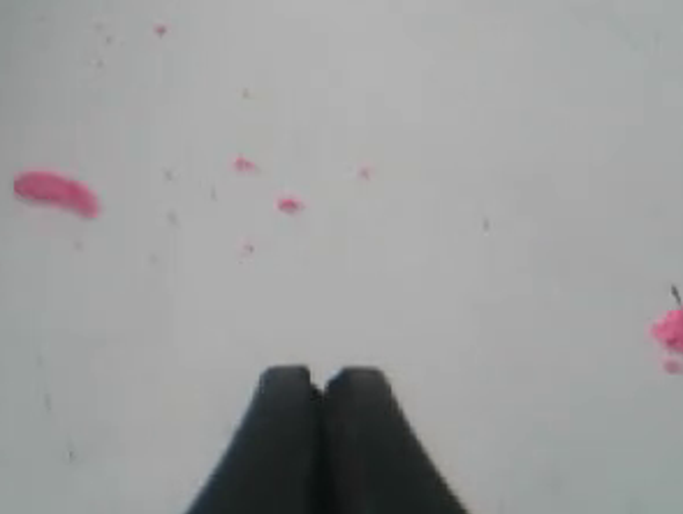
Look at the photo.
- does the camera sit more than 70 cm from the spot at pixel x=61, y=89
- No.
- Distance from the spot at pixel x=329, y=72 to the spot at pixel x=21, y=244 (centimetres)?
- approx 12.0 cm
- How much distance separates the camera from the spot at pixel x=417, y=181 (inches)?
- Close to 13.3 in.
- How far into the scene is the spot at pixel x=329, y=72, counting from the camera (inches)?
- Close to 14.7 in.
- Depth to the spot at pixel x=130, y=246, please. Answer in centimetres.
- About 31.0 cm.
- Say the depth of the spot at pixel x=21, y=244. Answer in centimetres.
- That's 30.7 cm.
